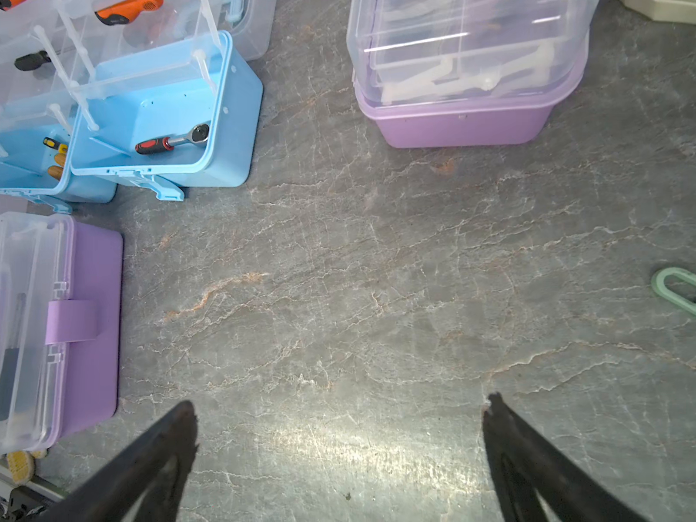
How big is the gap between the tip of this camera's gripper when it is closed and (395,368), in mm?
193

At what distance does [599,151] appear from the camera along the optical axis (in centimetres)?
24.7

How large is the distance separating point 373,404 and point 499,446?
204mm

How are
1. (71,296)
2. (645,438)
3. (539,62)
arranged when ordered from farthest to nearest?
(71,296) > (645,438) > (539,62)

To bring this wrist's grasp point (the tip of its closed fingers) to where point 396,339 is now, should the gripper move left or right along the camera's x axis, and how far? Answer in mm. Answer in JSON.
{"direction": "right", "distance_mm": 49}

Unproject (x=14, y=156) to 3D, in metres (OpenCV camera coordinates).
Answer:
(-0.590, -0.171, 0.487)

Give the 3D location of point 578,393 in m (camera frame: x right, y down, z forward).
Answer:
(0.175, 0.094, 0.232)

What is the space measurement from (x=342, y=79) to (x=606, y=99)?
25.0cm

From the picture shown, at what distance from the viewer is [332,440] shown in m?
0.289

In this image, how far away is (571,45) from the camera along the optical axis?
18.0 centimetres

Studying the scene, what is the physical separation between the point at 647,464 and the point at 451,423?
0.127 meters

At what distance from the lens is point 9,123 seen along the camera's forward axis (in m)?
0.451

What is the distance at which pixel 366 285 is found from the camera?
298 mm

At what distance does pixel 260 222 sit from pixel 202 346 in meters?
0.161

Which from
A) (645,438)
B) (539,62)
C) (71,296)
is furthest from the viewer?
(71,296)

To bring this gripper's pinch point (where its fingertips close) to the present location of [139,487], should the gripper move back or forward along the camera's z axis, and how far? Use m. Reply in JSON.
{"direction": "back", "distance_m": 0.026}

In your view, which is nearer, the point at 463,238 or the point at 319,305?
the point at 463,238

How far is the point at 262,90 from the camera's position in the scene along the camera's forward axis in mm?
378

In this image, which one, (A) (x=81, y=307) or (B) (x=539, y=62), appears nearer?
(B) (x=539, y=62)

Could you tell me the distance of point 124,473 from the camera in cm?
6.9

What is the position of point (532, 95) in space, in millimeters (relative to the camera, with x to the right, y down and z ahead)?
(126, -106, 203)

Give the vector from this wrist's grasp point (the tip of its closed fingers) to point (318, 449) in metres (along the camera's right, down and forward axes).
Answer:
(-0.027, 0.126, 0.197)

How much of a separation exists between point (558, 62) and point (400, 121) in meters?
0.105

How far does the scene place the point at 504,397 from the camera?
24.7 centimetres

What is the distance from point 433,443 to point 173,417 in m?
0.238

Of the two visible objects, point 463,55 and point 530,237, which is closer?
point 463,55

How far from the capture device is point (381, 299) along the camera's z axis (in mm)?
291
